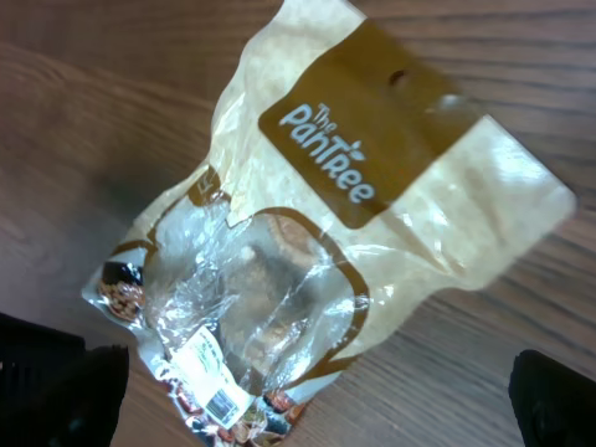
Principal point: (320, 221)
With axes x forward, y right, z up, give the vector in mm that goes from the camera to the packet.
[158, 17, 8]
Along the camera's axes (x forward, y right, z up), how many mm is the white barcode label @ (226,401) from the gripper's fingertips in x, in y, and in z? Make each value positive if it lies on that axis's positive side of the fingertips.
[111, -48, -57]
